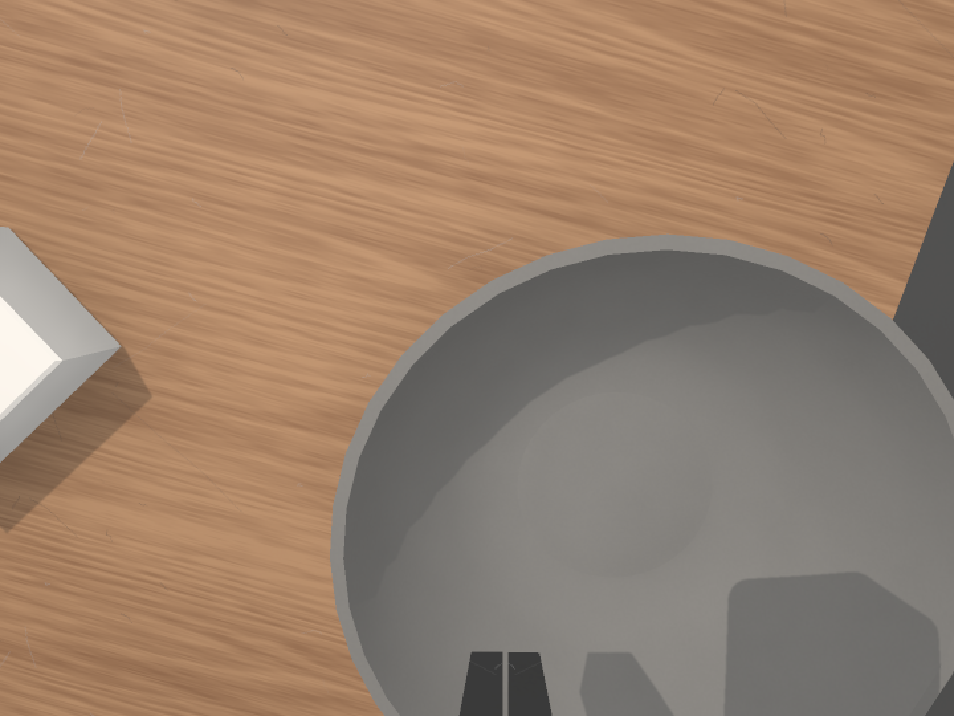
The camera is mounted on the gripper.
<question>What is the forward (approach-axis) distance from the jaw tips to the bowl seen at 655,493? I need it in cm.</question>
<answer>7.9 cm</answer>
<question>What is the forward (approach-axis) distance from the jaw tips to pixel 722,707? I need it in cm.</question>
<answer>5.6 cm</answer>
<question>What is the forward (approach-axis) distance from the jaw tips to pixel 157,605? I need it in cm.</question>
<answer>8.3 cm</answer>
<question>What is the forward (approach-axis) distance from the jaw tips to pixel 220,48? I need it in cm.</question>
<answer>8.1 cm</answer>
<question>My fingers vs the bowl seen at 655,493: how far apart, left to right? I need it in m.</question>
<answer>right by 0.043 m</answer>
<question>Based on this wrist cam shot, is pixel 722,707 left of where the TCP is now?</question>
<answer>no</answer>
